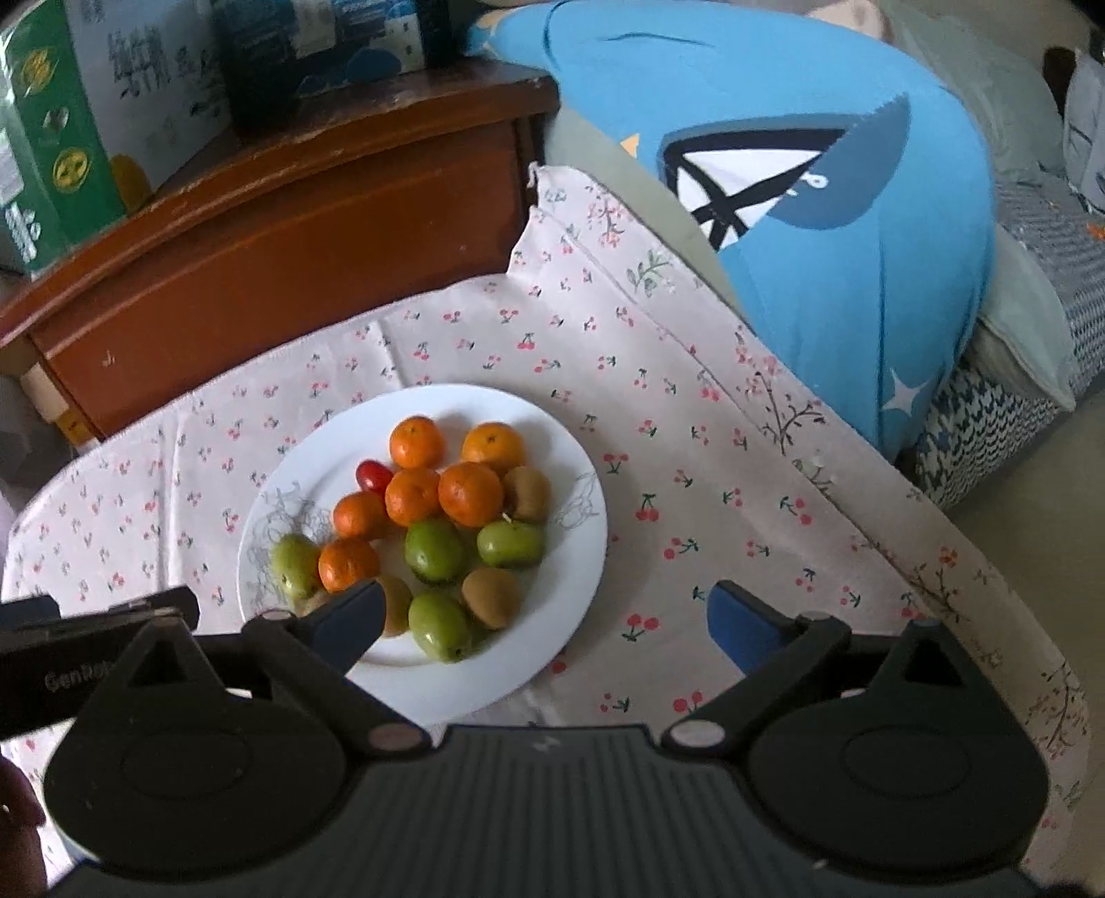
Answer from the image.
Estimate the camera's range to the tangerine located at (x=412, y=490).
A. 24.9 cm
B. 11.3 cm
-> A.
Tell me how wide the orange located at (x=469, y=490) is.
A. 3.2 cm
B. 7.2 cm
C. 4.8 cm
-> A.
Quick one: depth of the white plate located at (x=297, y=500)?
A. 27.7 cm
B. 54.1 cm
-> A.
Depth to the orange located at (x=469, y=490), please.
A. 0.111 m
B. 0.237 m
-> B.
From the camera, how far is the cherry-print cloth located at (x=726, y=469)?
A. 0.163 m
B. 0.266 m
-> B.
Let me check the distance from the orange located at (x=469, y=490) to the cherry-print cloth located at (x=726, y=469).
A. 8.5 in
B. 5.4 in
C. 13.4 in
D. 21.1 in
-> B.
